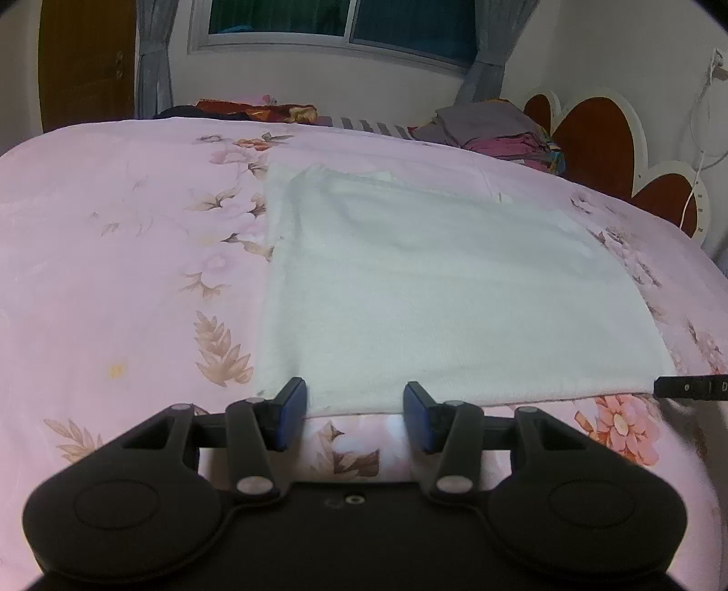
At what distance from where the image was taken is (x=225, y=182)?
301mm

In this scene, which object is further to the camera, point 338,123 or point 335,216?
point 338,123

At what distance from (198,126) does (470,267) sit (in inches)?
17.73

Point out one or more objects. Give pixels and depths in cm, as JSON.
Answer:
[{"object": "white garment", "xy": [423, 291], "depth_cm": 22.9}, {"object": "pink floral bedspread", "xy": [113, 254], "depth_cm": 20.1}]

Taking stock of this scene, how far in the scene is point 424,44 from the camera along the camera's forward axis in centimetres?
145.9

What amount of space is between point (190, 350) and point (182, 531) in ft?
0.435

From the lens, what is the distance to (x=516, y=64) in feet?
4.820

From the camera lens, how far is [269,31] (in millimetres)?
1345

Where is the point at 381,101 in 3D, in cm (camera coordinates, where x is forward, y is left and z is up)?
(165.5, -13.6, 117.5)

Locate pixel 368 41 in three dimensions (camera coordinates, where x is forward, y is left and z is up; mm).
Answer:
(1442, -63, 1478)

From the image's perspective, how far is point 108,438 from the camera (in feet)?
0.380

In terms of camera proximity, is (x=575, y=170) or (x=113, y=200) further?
(x=575, y=170)

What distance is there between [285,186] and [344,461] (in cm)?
25.9

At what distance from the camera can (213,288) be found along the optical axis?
19.7 centimetres

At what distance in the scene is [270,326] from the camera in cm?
18.3

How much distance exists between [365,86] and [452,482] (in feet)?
6.542

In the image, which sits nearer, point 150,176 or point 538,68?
point 150,176

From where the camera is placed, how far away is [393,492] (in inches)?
2.37
